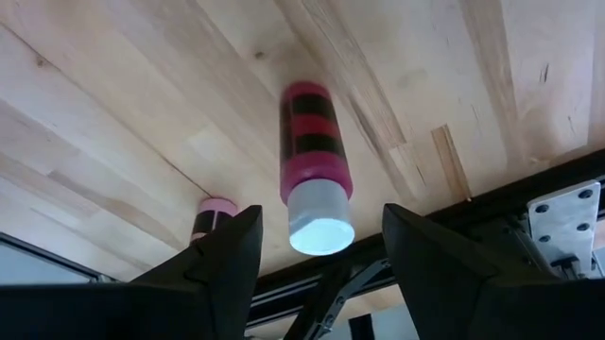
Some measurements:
How much distance separates the camera from the spot at pixel 68,103? Roughly is fine. about 19 centimetres
Let me know the depth of the spot at pixel 47,123. Roughly is fine. about 20 centimetres
depth from camera for the spot at pixel 510,206
Roughly is fine. about 24 centimetres
is the spot at pixel 87,134 nearer to camera compared to the spot at pixel 262,293
Write 1 for yes and 0 for no. 1
How much is the distance from the spot at pixel 87,134 to the spot at pixel 602,230? Roughly is fine. about 50 centimetres
Estimate the camera's range to the spot at pixel 43,156. Roughly is fine. about 21 centimetres
